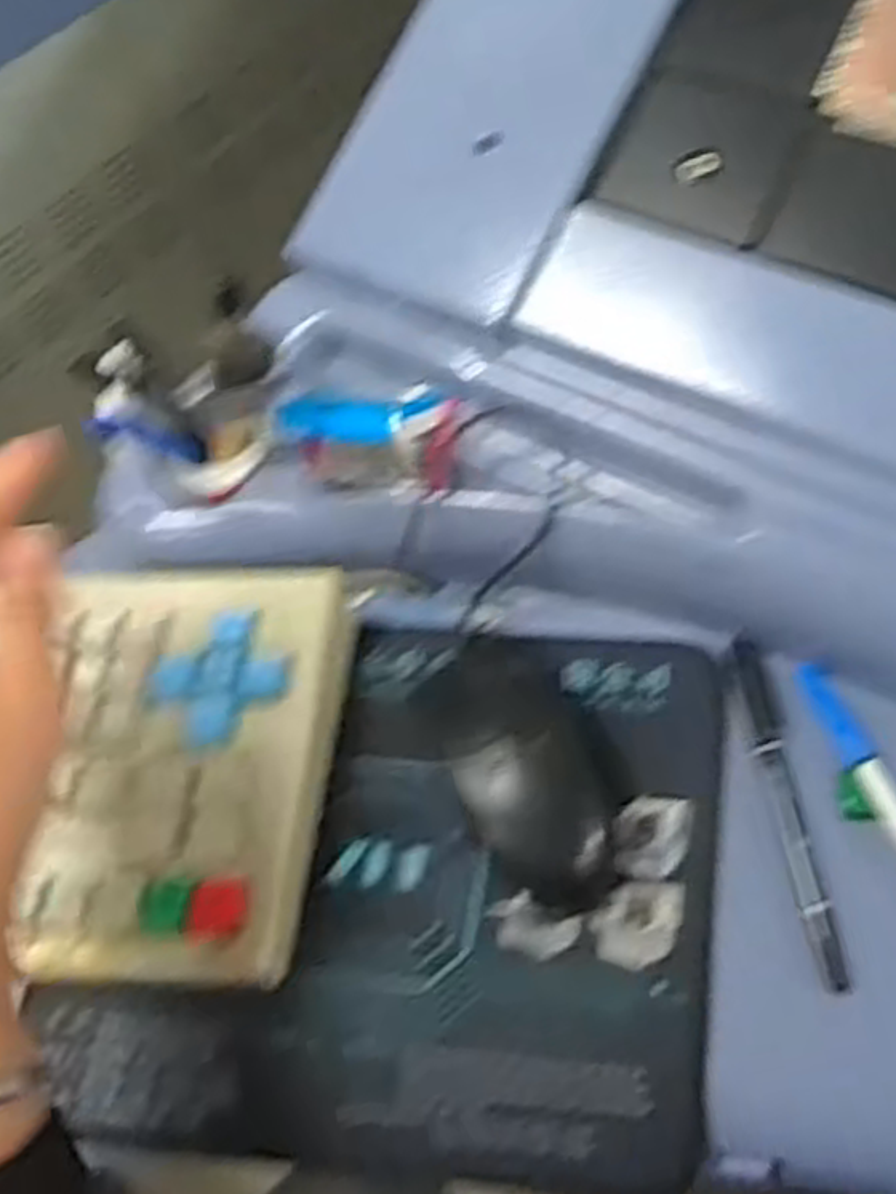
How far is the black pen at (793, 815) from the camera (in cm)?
45.3
